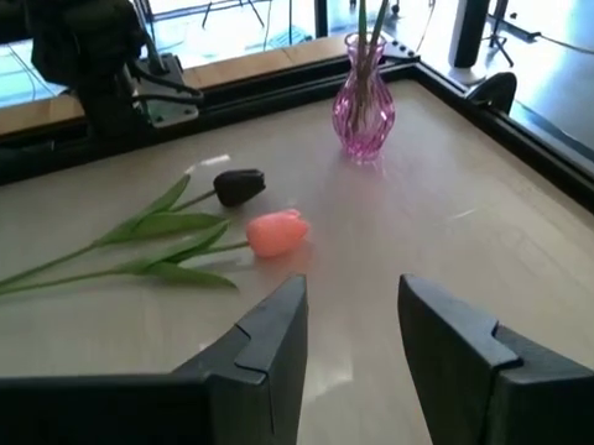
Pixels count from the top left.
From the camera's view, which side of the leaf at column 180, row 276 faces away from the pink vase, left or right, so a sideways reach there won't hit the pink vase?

left

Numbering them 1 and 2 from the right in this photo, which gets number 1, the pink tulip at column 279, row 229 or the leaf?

the pink tulip

